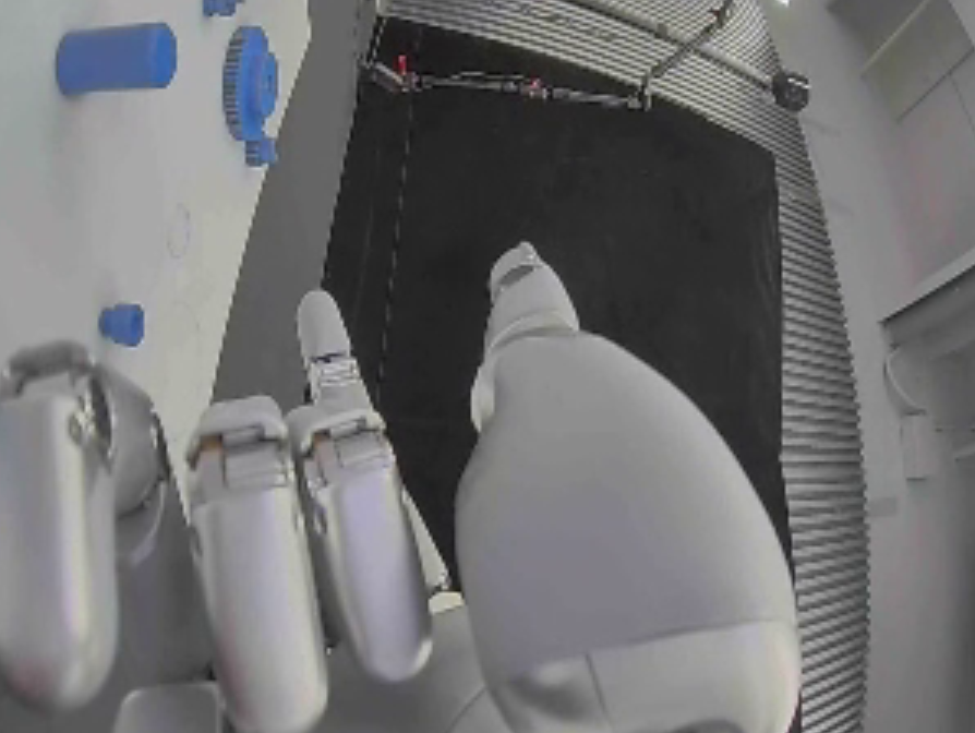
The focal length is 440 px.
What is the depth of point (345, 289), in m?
1.052
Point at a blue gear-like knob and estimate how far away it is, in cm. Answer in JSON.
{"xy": [247, 86], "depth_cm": 23.3}
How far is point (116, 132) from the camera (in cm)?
13.4
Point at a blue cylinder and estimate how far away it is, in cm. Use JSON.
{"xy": [116, 60], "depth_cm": 9.3}
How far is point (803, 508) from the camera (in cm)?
122.8
